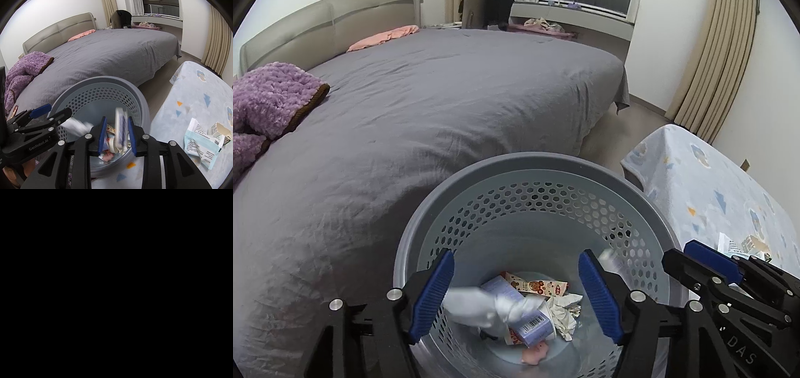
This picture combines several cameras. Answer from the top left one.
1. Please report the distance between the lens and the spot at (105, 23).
201.2 centimeters
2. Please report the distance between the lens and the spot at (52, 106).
21.5 centimeters
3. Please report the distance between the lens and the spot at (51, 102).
27.4 centimeters
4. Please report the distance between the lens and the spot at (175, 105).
18.0 centimeters
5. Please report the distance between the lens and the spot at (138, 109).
19.8 centimeters
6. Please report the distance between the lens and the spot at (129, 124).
10.8 centimeters
